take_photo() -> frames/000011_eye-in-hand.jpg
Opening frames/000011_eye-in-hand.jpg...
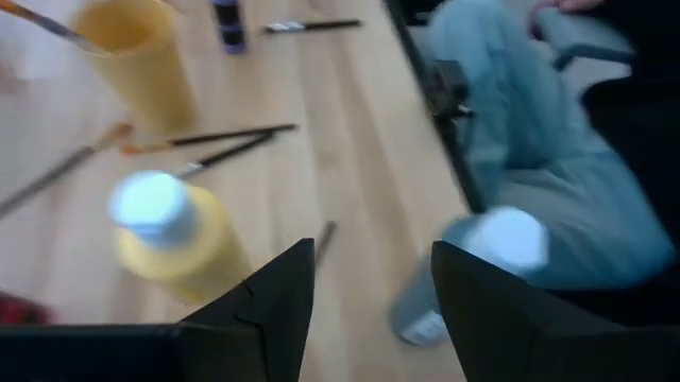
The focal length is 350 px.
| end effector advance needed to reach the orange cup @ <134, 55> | 7.2 inches |
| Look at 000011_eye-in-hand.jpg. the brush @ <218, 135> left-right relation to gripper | left |
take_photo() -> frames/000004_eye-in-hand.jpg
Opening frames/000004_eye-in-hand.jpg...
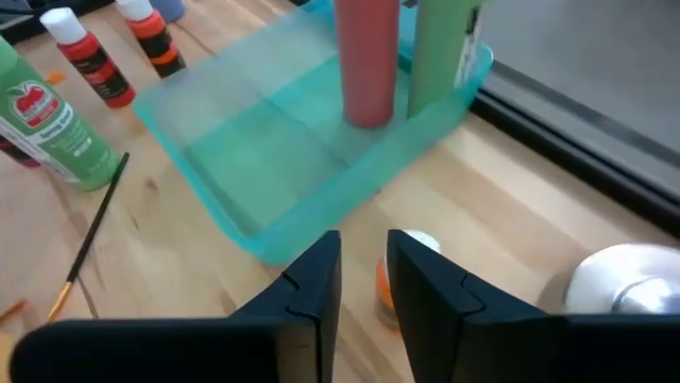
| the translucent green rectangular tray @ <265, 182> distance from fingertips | 8.4 inches |
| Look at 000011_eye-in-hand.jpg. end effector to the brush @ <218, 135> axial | 10.1 inches |
